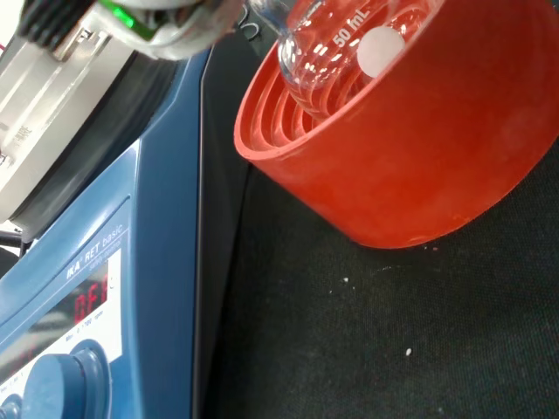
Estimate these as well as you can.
Question: Please report the distance between the lens and the point at (275, 290).
Answer: Roughly 7.7 inches

Question: Looking at this photo, what's the depth of the point at (455, 98)?
Answer: Roughly 4.9 inches

Question: the point at (389, 404) vs the point at (221, 136), which is further away
Answer: The point at (221, 136)

